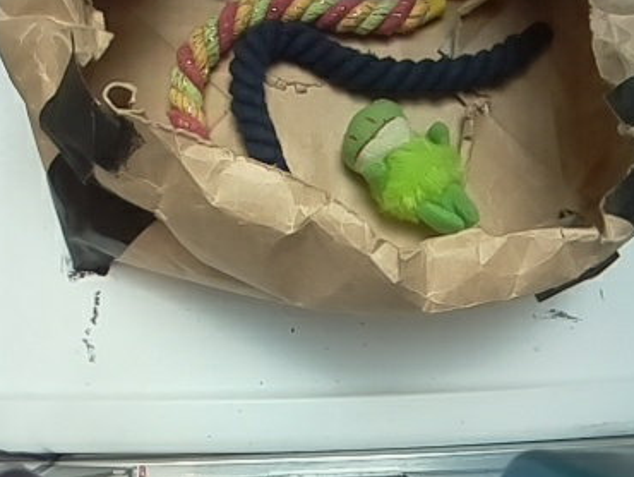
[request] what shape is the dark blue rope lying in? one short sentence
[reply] It bends sharply near one end, like a hook.
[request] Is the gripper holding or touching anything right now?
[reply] Nothing that can be seen
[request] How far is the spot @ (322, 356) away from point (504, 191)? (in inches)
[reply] 5.1
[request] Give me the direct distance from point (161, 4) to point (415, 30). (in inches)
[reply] 5.5
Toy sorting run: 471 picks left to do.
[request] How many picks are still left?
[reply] 471 picks
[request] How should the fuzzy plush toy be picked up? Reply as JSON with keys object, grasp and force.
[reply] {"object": "fuzzy plush toy", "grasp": "pinch around the middle of the body from above", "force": "gentle"}
